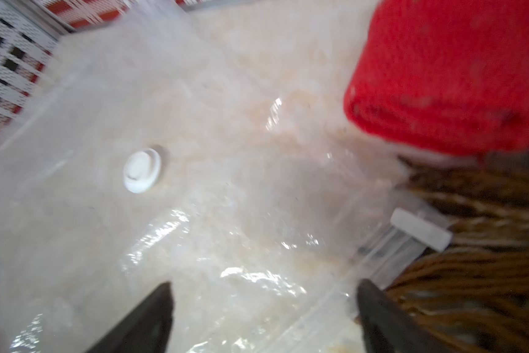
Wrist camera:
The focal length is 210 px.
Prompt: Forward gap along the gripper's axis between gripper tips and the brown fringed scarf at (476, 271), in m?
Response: 0.024 meters

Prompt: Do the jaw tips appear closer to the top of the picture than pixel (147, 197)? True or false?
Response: false

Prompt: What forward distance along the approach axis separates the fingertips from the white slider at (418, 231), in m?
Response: 0.053 meters

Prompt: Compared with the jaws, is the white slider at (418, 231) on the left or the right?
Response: right

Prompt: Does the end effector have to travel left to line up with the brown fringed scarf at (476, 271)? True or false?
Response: false

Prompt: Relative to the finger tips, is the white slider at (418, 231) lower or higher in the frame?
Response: higher

